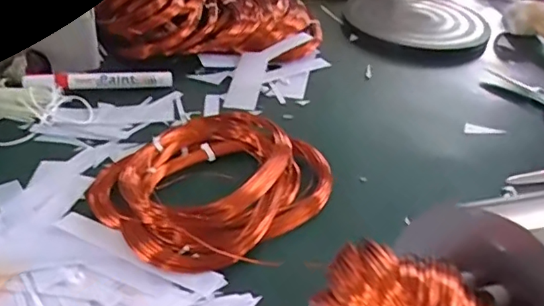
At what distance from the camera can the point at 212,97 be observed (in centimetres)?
55.4

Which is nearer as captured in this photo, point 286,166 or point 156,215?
point 156,215

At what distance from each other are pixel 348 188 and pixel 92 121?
24.7 centimetres

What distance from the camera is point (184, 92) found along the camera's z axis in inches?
22.00

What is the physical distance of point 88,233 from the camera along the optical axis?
378mm

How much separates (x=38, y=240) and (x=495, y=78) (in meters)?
0.524

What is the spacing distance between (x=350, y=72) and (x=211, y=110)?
192 millimetres

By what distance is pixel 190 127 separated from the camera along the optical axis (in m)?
0.471

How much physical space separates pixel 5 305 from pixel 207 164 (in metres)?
0.188

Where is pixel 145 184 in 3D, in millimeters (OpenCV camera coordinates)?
(-96, 24, 406)

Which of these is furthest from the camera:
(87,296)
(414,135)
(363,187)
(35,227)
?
(414,135)

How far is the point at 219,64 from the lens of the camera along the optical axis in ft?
1.974

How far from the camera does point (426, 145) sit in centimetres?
49.7

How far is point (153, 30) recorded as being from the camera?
0.655 meters

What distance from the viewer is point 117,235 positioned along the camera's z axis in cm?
37.6

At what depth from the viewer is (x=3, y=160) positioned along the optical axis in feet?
1.484

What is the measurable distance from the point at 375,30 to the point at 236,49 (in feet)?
0.819

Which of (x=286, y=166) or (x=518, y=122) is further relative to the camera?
(x=518, y=122)

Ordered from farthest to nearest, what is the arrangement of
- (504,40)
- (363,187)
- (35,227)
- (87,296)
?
1. (504,40)
2. (363,187)
3. (35,227)
4. (87,296)

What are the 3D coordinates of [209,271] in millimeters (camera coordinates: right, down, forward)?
(-42, 80, 360)

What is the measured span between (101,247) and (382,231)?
20.9 cm

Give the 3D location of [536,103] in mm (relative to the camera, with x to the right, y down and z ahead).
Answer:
(293, -55, 592)

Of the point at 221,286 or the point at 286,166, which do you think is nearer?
the point at 221,286
